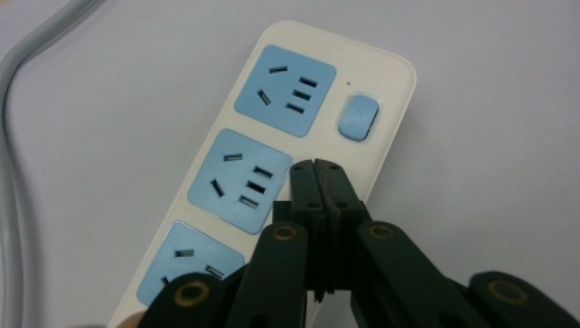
Prompt: How do the blue switch @ (359,115) and the surface at (56,238) compare, which is closer to the camera?
Response: The blue switch @ (359,115).

Prompt: Give the depth of the white power strip @ (328,123) relative to the camera. Roughly is fine. Write numbers in words.
Response: Five inches.

Prompt: What is the direct line distance between the white power strip @ (328,123) and the surface at (110,234)? Roughly is fine. Write numbers in words.
Response: Five inches.

Prompt: Depth comparison between the surface at (260,265) and the surface at (122,226): which is farther?
Response: The surface at (122,226).

Prompt: Which one is deeper in the image, the surface at (181,211) or the surface at (29,197)?
Response: The surface at (29,197).

Prompt: How far is it from the surface at (29,197) over to the blue switch @ (359,115)? Roughly is fine. Write numbers in words.
Response: Seven inches.

Prompt: What's the depth to the surface at (110,234)? Roughly is fine. Write numbers in words.
Response: Six inches.

